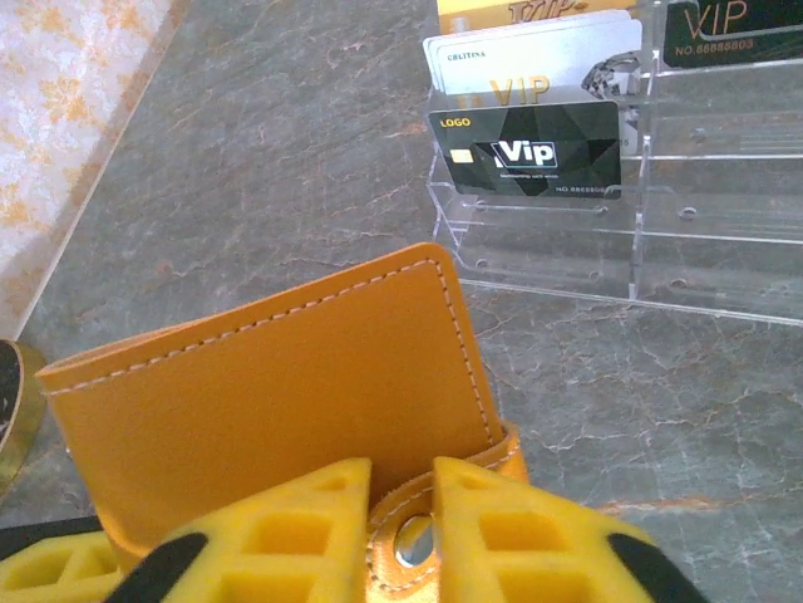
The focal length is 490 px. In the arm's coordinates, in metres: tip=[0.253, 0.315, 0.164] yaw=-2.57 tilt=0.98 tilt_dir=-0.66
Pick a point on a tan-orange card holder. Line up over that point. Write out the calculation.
Tan-orange card holder: pixel (276, 390)
Going straight down, the gripper lands at: (408, 482)
Gap right in the picture ≈ -0.014 m
Gap up in the picture ≈ 0.014 m
Picture right, in the arm's axes = (cos(yaw), sin(yaw)) = (cos(-2.57), sin(-2.57)) = (-0.841, -0.541)
Picture up, in the arm's axes = (-sin(yaw), cos(yaw)) = (0.541, -0.841)
Move = gap right × picture right + gap up × picture up = -0.014 × (-0.841, -0.541) + 0.014 × (0.541, -0.841) = (0.019, -0.004) m
Target = tip + move = (0.253, 0.315) + (0.019, -0.004) = (0.272, 0.311) m
Length of the move = √(0.019² + (-0.004)²) = 0.019 m
Already lined up (within 0.02 m)? 0.019 < 0.02, so yes
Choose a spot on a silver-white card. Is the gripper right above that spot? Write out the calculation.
Silver-white card: pixel (527, 63)
Going straight down, the gripper lands at: (408, 482)
Gap right in the picture ≈ 0.024 m
Gap up in the picture ≈ 0.171 m
Picture right, in the arm's axes = (cos(yaw), sin(yaw)) = (cos(-2.57), sin(-2.57)) = (-0.841, -0.541)
Picture up, in the arm's axes = (-sin(yaw), cos(yaw)) = (0.541, -0.841)
Move = gap right × picture right + gap up × picture up = 0.024 × (-0.841, -0.541) + 0.171 × (0.541, -0.841) = (0.072, -0.157) m
Target = tip + move = (0.253, 0.315) + (0.072, -0.157) = (0.325, 0.158) m
Length of the move = √(0.072² + (-0.157)²) = 0.173 m
Lined up (within 0.02 m)? 0.173 ≥ 0.02, so no
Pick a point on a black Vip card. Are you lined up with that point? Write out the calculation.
Black Vip card: pixel (527, 151)
Going straight down, the gripper lands at: (408, 482)
Gap right in the picture ≈ 0.015 m
Gap up in the picture ≈ 0.152 m
Picture right, in the arm's axes = (cos(yaw), sin(yaw)) = (cos(-2.57), sin(-2.57)) = (-0.841, -0.541)
Picture up, in the arm's axes = (-sin(yaw), cos(yaw)) = (0.541, -0.841)
Move = gap right × picture right + gap up × picture up = 0.015 × (-0.841, -0.541) + 0.152 × (0.541, -0.841) = (0.070, -0.136) m
Target = tip + move = (0.253, 0.315) + (0.070, -0.136) = (0.323, 0.179) m
Length of the move = √(0.070² + (-0.136)²) = 0.153 m
Lined up (within 0.02 m)? 0.153 ≥ 0.02, so no
